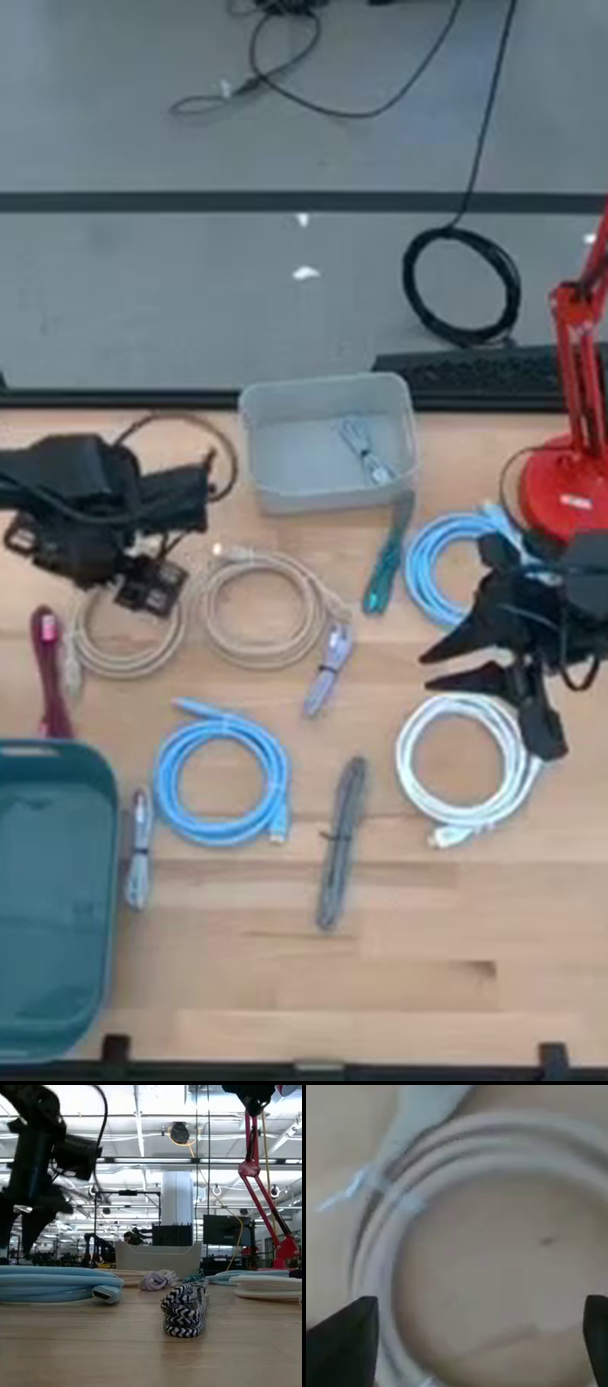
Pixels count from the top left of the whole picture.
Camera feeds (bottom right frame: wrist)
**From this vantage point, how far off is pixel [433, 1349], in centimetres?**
19.9 centimetres.

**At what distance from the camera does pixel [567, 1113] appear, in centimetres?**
15.6 centimetres.

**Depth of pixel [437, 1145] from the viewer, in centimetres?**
16.6 centimetres.

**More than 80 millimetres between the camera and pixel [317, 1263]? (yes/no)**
Yes.

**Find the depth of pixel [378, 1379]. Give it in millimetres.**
204 millimetres.

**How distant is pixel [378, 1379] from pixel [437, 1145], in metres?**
0.111 metres.

